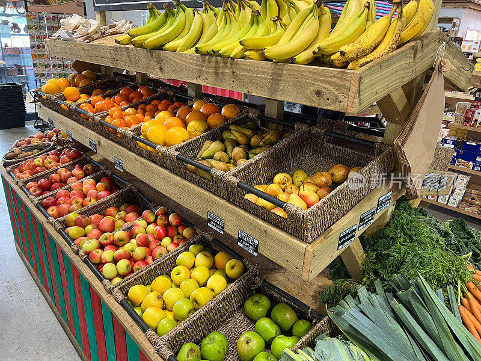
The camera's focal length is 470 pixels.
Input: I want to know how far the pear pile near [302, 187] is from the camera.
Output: The camera is separated from the pear pile near [302, 187] by 1.234 metres.
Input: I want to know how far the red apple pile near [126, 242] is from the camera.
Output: The camera is separated from the red apple pile near [126, 242] by 1.748 metres.
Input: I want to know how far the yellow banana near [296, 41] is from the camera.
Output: The camera is separated from the yellow banana near [296, 41] by 1.130 metres.
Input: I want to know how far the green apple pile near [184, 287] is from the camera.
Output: The camera is separated from the green apple pile near [184, 287] by 1.469 metres.
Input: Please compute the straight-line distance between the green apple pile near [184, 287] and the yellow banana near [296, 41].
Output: As the crow flies, the green apple pile near [184, 287] to the yellow banana near [296, 41] is 0.814 metres.
